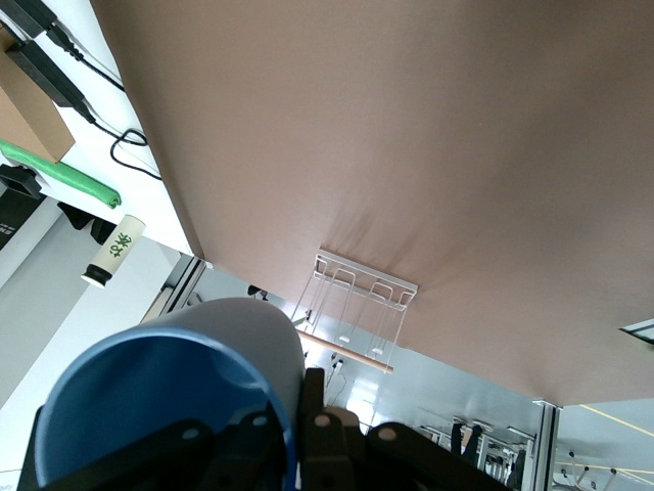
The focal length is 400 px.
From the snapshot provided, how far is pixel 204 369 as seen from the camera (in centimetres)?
19.1

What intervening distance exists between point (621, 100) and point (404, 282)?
528mm

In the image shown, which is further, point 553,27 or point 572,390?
point 572,390

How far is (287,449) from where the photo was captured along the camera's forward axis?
0.115 metres

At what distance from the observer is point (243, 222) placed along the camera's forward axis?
88.7cm

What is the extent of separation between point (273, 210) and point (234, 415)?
62.4cm

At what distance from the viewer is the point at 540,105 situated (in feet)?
1.300

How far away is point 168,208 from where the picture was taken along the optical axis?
97.6cm

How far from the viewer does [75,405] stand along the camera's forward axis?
0.134 metres

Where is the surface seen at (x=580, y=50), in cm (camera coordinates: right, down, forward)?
(21.8, -17.0, 33.9)

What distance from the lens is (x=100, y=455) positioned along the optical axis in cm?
14.3

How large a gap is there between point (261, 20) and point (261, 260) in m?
0.683

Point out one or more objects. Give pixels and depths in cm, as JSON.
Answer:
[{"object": "cup", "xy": [174, 394], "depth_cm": 17.6}]

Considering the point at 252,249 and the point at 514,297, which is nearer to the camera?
the point at 514,297

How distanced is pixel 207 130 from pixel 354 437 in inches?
24.18

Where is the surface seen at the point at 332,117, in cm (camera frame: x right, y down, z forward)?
(0.4, -16.9, 51.5)

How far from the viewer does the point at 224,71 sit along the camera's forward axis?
51.4 centimetres

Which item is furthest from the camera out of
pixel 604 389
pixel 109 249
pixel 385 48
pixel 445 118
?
pixel 109 249
